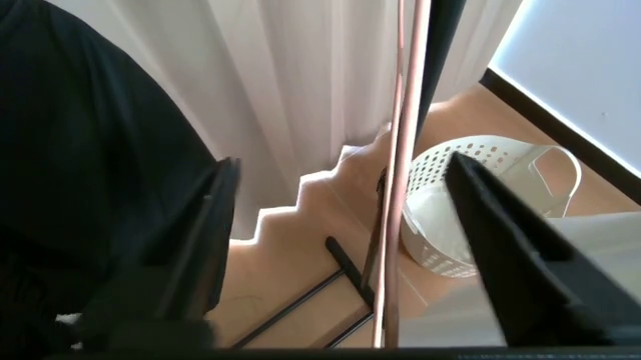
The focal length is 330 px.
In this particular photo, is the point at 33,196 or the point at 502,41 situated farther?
the point at 502,41

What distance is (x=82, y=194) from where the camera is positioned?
10.32 inches

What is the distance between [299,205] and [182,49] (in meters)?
0.792

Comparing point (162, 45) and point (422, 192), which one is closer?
point (162, 45)

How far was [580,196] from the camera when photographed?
1221 mm

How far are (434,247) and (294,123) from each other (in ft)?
1.673

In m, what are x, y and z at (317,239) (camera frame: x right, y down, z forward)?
(0.002, 0.216, 1.214)

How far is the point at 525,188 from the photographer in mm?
986

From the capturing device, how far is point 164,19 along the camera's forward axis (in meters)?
0.526

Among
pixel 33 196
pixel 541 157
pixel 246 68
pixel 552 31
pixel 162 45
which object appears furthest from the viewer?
pixel 552 31

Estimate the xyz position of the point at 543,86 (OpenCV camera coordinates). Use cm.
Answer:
(86.8, -36.4, 125.2)

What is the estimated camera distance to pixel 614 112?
1.100 m

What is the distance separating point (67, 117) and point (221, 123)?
1.747 feet

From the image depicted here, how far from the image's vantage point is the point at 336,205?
127.1 cm

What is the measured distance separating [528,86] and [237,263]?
1.328 m

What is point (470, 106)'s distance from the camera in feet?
4.709

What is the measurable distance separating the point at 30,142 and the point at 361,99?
905 millimetres

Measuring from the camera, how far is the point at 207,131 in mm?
773

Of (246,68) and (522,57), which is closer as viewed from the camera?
(246,68)

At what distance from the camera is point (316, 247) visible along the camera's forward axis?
120.2cm

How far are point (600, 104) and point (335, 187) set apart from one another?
38.13 inches

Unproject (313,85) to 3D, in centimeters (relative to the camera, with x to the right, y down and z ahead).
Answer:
(-0.9, -24.9, 85.8)

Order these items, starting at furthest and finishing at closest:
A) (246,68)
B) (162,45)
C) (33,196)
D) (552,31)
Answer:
(552,31)
(246,68)
(162,45)
(33,196)
